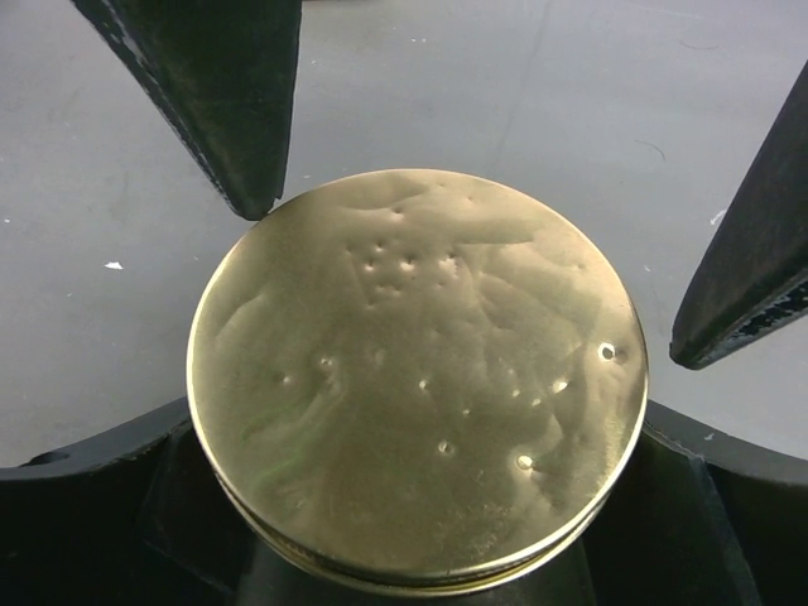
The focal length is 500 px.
what depth is the gold lid at 419,365 at Answer: 3.3in
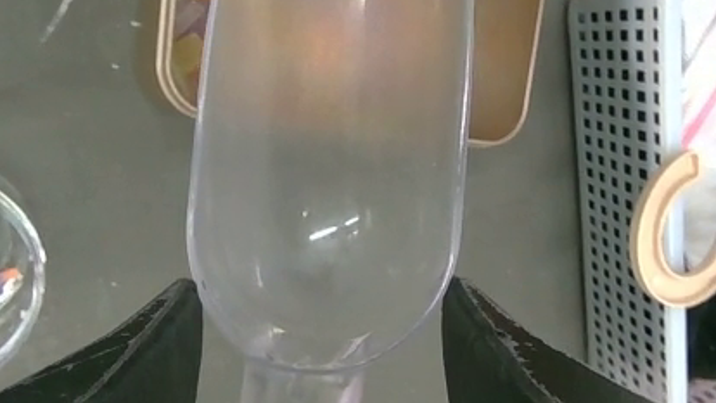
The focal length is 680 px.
what depth is the scoop at 329,154 at Answer: 6.0in
